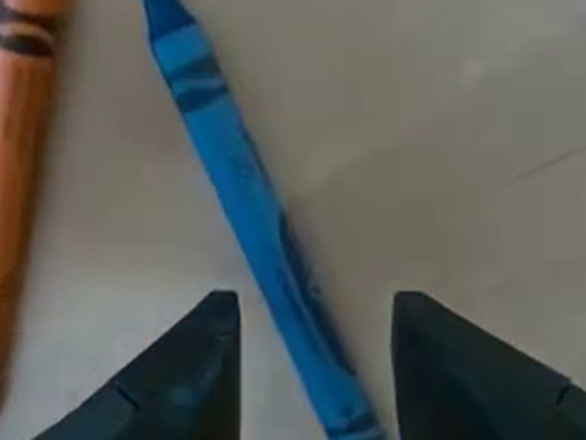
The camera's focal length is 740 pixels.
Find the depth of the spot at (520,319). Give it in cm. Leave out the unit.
11.8
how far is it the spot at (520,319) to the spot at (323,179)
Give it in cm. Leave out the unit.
3.8
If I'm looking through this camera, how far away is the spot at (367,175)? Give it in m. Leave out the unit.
0.116
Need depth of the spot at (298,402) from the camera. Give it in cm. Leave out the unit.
12.6
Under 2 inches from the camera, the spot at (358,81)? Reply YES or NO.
NO.
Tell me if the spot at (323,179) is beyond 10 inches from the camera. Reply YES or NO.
NO.
